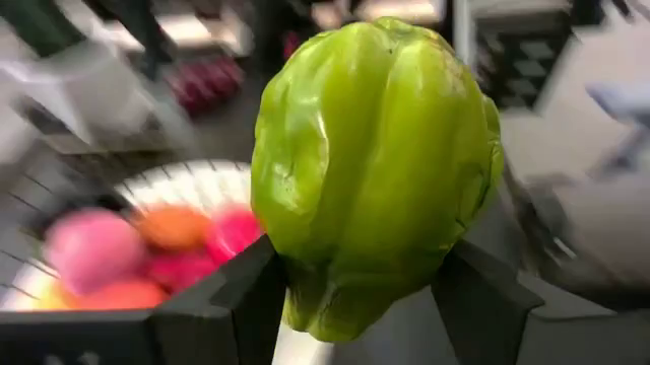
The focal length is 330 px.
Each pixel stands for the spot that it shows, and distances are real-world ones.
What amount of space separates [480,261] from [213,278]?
62mm

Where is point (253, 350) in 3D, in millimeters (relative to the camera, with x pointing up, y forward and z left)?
(-35, 70, 16)

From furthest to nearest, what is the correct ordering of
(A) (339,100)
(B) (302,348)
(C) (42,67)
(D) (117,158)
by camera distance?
(D) (117,158), (C) (42,67), (B) (302,348), (A) (339,100)

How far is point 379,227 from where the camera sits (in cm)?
7.1

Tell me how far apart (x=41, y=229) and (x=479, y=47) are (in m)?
0.719

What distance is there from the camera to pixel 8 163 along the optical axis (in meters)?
0.510

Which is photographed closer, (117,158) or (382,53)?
(382,53)

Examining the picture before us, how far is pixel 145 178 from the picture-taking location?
46.4cm

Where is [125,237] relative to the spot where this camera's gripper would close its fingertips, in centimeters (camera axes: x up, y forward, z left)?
(-3.2, 21.2, 21.0)

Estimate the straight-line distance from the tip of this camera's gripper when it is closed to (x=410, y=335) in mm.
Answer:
249

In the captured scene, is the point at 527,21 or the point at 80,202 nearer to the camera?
the point at 80,202

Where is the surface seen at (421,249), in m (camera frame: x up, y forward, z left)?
(-0.015, 0.077, -0.022)

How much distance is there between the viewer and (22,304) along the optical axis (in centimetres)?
36.2

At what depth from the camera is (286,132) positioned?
0.244 ft

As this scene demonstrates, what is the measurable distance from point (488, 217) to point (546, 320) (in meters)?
0.363

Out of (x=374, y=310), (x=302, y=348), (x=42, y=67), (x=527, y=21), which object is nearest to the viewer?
(x=374, y=310)

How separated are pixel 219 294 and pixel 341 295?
39 millimetres

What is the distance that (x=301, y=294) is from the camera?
98 millimetres

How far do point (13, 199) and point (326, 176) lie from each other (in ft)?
1.961

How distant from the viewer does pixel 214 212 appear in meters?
0.418

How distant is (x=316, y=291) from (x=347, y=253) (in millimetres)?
22

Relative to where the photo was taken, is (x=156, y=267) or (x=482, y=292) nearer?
(x=482, y=292)

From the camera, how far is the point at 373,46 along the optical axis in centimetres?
6.6

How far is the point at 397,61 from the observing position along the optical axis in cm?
6.7

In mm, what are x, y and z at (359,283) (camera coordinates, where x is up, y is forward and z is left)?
(-25, 85, -8)

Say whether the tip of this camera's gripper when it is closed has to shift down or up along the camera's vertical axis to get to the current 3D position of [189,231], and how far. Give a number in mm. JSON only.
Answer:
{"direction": "down", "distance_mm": 32}

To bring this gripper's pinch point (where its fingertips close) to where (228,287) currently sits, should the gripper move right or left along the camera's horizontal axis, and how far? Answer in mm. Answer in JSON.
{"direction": "left", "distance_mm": 30}
